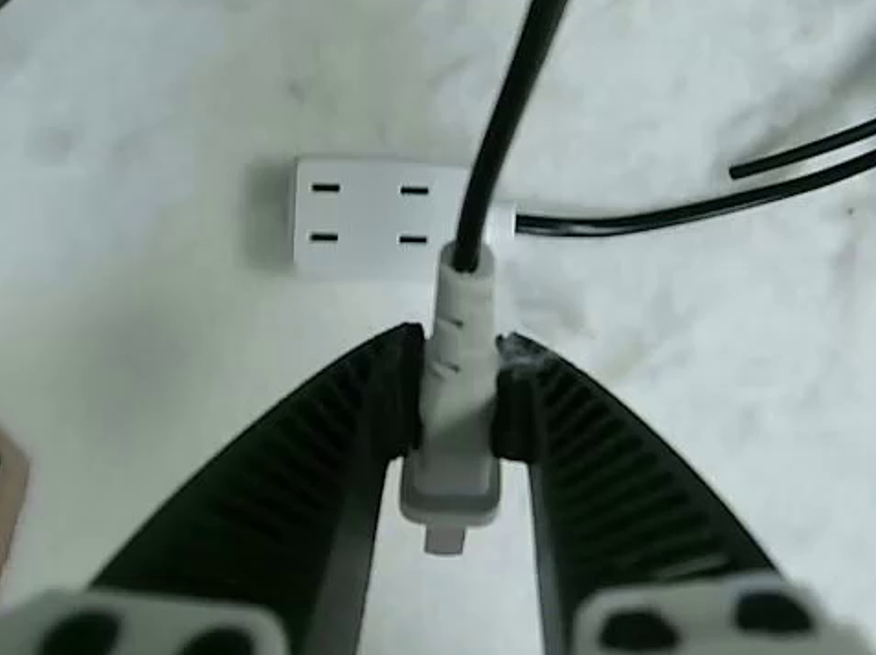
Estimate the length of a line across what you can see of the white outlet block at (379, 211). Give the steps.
True size: about 3.2 cm
Opposite edges: (379, 160), (379, 277)
Apparent size = 277 - 160 = 117 px
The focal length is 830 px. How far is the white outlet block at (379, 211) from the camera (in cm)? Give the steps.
Depth = focal length * true size / apparent size = 830 * 3.2 / 117 = 22.7 cm
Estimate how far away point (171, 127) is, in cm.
22.5
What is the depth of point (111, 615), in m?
0.074
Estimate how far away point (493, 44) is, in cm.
22.9
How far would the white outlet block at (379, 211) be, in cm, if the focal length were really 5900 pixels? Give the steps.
Depth = focal length * true size / apparent size = 5900 * 3.2 / 117 = 161.4 cm
